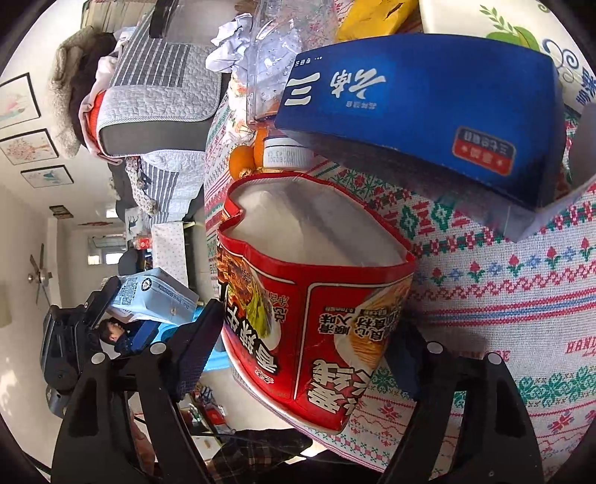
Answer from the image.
viewer distance to the point at 348,63 (inches): 2
viewer distance to the point at 390,418 (inches): 4
viewer distance to the grey sofa located at 157,112 (inches): 15
viewer distance to the noodle cup located at 309,298 (inches): 3
viewer distance to the point at 321,405 (inches): 3
viewer distance to the point at 290,121 (inches): 3
the point at 313,71 observed depth (inches): 3
